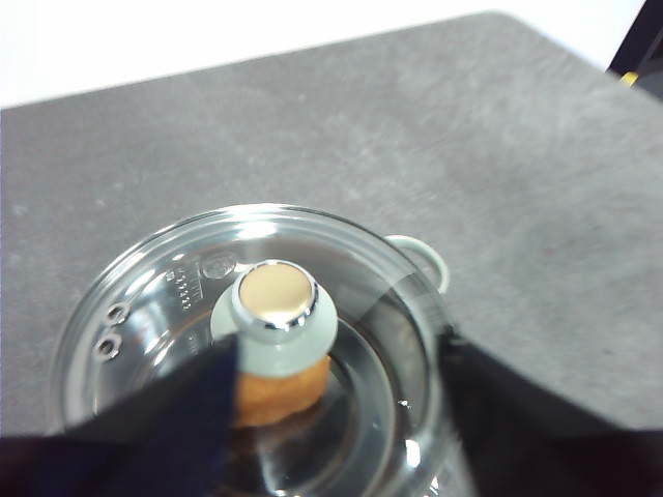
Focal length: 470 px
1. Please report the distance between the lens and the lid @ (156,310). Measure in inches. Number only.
12.8
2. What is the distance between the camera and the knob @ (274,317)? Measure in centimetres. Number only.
23.6
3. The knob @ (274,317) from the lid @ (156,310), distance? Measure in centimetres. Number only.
12.8
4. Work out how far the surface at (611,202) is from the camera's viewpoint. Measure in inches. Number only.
24.7
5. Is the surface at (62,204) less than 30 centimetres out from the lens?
No.
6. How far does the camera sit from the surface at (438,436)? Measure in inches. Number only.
10.5
